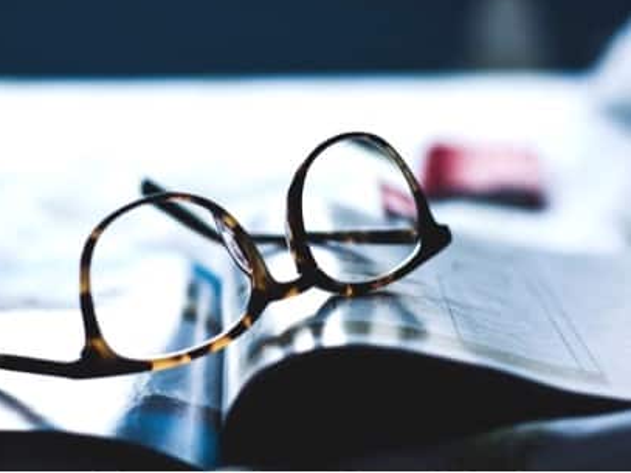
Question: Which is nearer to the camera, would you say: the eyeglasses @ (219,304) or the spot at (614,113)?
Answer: the eyeglasses @ (219,304)

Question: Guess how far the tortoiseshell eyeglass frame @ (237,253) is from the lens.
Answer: approx. 44.8 cm

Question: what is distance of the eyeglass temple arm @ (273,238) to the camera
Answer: approx. 50.8 cm

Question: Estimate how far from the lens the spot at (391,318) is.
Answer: approx. 41.9 cm

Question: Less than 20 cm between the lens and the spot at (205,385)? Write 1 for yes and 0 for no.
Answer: 0

